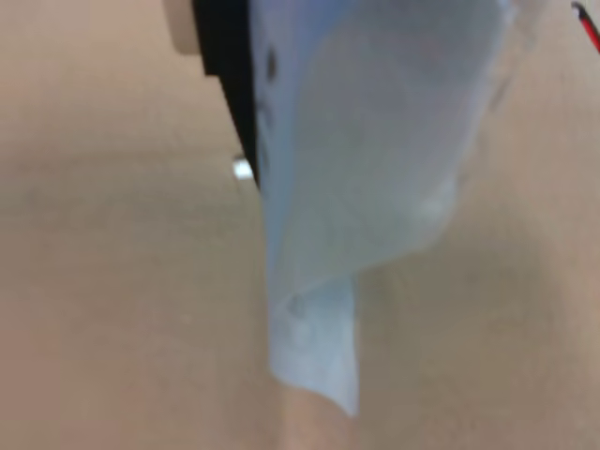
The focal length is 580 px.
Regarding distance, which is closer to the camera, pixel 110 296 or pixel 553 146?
pixel 110 296

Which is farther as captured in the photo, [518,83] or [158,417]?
[518,83]

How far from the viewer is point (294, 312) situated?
0.11 meters

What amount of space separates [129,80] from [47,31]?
0.03 meters

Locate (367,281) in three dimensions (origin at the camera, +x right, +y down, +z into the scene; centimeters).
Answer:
(1.4, 1.3, 12.5)

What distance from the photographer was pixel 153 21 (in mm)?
184

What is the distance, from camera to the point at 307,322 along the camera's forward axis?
0.352 ft

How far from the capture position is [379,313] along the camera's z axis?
0.14m

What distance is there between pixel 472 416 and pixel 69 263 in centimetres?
10.3

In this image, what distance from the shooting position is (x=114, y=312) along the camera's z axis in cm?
13.8

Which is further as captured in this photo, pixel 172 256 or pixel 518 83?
pixel 518 83

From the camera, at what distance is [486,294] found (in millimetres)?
152

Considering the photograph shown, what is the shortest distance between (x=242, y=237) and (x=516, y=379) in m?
0.08

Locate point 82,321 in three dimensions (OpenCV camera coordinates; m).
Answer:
(-0.051, 0.023, 0.136)

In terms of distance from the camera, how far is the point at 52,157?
15.6 centimetres

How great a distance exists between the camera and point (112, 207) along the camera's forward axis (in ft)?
0.50

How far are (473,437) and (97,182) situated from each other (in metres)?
0.11
